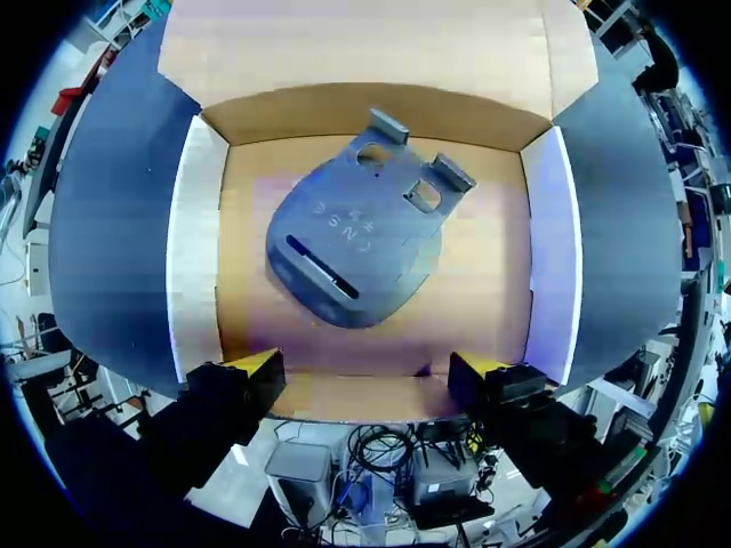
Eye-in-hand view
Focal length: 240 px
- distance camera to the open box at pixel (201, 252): 11 centimeters
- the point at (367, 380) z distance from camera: 11 centimeters
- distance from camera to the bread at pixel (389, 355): bread not visible
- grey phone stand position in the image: (354, 244)
